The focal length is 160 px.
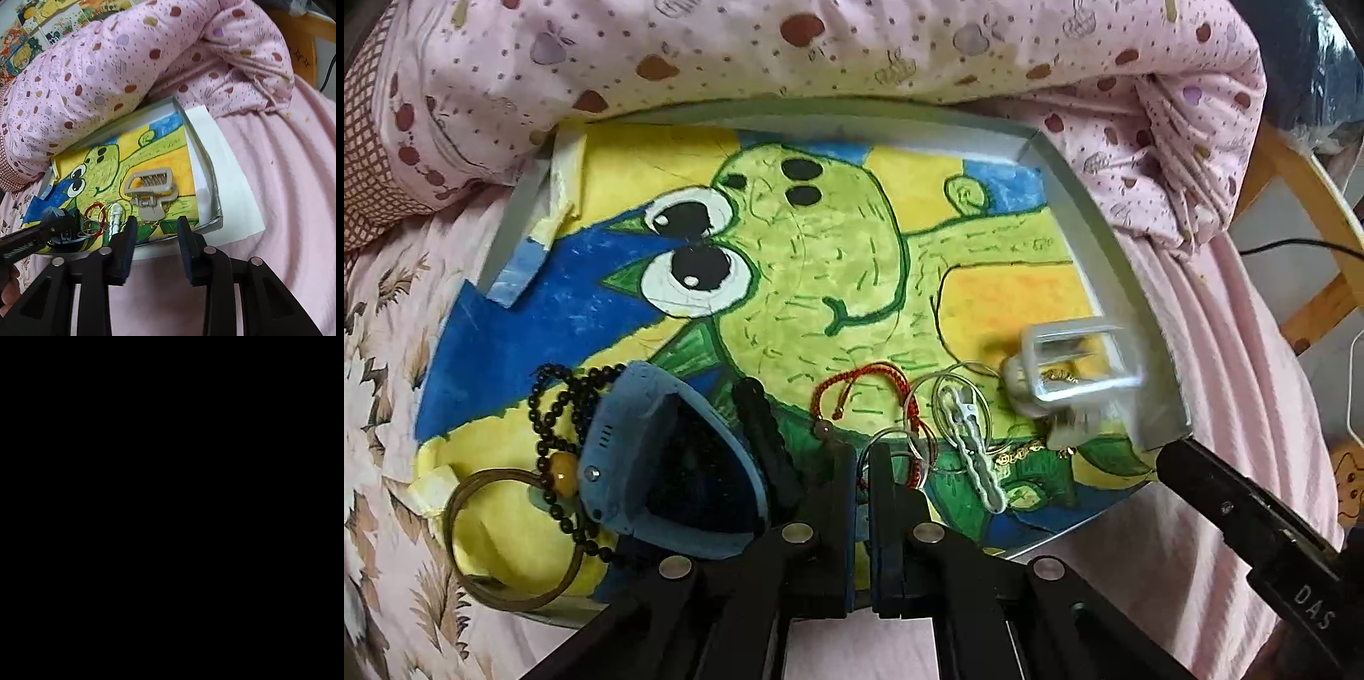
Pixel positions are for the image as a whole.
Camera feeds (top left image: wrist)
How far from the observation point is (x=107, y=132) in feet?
1.045

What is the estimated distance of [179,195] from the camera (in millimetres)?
190

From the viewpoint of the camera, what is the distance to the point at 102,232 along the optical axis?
0.637 feet

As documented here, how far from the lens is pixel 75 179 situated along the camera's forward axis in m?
0.297

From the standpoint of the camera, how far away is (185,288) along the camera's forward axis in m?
0.122

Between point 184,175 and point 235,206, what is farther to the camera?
point 184,175

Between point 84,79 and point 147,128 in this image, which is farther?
point 147,128

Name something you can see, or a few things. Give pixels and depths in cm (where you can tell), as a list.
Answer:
- tray [214, 196]: 14.7 cm
- gold chain [152, 224]
- beige hair clip [151, 190]: 17.5 cm

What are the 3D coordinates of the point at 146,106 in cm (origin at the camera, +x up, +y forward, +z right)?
(12.1, 29.4, -4.0)

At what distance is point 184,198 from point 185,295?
0.110 m

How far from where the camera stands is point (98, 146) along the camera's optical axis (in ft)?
1.072

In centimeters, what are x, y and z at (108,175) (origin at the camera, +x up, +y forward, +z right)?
(-1.2, 26.2, -10.4)

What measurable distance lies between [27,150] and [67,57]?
0.719 feet

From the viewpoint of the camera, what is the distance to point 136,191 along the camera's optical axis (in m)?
0.178

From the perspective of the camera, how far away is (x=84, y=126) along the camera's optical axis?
253 millimetres

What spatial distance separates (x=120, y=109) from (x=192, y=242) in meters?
0.253

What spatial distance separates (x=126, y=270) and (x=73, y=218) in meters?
0.170

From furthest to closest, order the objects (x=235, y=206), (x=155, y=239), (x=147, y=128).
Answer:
(x=147, y=128) > (x=235, y=206) > (x=155, y=239)
